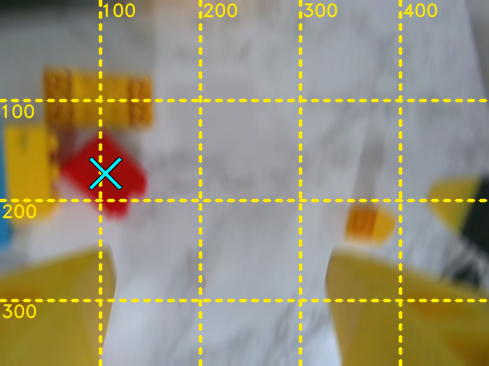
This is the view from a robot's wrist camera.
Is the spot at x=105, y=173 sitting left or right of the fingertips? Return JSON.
{"result": "left"}
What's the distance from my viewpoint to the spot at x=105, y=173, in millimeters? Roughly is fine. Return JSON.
{"result_mm": 186}
